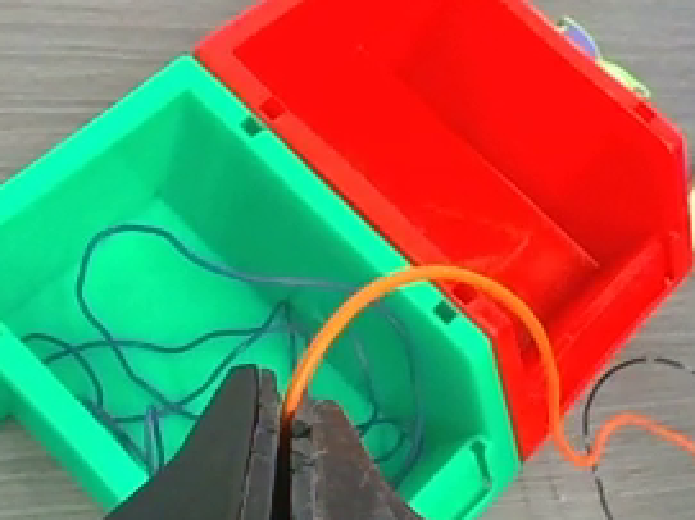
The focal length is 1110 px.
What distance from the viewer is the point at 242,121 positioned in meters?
0.37

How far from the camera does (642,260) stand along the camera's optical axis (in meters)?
0.43

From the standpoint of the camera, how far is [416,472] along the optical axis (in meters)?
0.39

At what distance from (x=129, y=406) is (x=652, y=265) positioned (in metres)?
0.20

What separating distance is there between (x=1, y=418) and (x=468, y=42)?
0.23m

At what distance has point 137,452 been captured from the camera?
386 millimetres

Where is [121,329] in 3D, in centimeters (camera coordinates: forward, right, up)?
(40.7, -8.4, -2.6)

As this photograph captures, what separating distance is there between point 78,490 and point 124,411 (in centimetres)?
3.2

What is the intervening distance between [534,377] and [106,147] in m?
0.17

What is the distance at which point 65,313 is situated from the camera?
40.3 centimetres

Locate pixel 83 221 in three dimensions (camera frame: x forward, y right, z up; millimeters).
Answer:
(386, -93, 13)

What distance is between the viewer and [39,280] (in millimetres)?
395

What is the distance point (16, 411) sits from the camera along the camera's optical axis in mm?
376

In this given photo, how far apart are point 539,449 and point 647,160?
0.388 ft

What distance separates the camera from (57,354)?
39.2 centimetres

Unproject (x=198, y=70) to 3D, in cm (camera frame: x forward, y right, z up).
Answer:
(37.5, -5.1, 6.4)

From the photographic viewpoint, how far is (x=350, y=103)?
0.48m

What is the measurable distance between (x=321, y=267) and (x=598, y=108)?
0.13 meters
